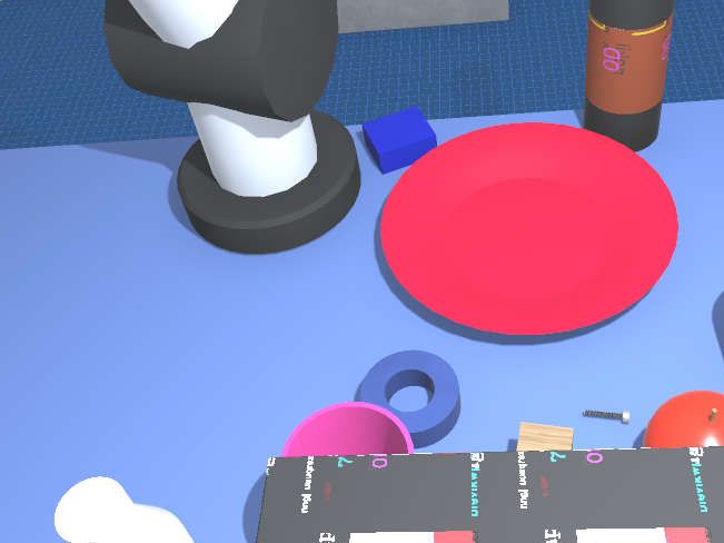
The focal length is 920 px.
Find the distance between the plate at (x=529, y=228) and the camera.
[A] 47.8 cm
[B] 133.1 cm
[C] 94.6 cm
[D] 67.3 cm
[D]

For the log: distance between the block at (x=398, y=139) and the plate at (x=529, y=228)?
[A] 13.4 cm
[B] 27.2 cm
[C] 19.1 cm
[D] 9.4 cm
[A]

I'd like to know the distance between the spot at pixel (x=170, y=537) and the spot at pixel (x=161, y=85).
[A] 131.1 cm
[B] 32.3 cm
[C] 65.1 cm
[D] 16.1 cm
[B]

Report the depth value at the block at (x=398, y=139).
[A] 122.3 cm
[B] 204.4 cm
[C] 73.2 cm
[C]

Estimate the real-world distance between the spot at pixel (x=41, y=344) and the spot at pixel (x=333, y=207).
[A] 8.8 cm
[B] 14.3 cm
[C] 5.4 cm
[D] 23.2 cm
[D]

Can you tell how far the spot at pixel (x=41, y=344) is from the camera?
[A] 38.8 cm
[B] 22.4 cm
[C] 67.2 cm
[C]

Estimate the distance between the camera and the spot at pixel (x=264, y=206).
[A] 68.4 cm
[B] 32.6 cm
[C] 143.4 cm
[A]

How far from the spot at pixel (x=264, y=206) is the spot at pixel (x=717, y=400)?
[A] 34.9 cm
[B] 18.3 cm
[A]

